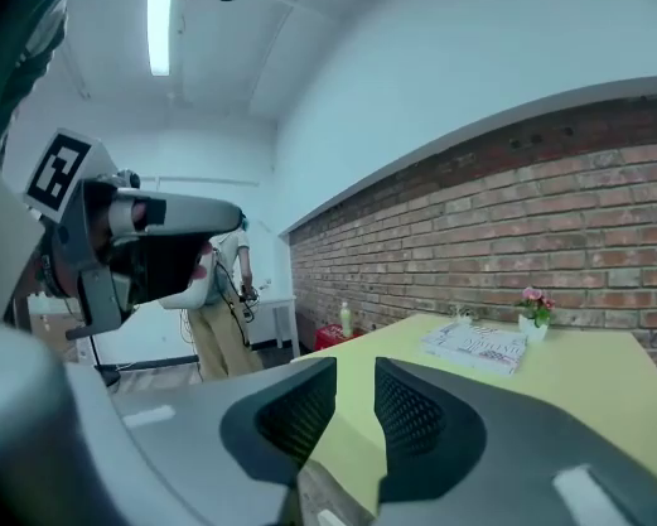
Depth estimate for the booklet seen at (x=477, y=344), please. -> Depth: 33.9 centimetres.
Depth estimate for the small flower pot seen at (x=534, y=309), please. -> Depth: 30.7 centimetres.
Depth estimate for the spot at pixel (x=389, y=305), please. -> Depth: 97.4 centimetres.
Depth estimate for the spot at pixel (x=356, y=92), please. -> Depth: 89.9 centimetres.
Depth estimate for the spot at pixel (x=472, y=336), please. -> Depth: 38.8 centimetres.
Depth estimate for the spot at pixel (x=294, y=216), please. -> Depth: 175.9 centimetres.
